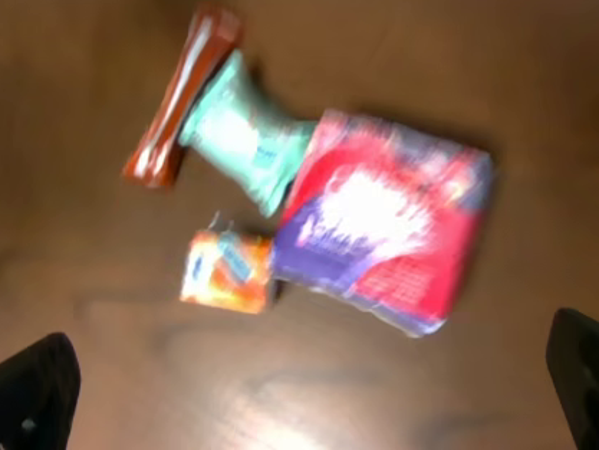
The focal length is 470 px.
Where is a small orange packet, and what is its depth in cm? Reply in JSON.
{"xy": [227, 282], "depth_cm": 37.1}
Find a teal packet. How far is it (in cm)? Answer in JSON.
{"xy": [240, 132], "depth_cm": 38.0}
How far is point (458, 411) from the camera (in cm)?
33.9
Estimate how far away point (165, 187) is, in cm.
43.2
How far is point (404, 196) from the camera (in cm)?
31.5
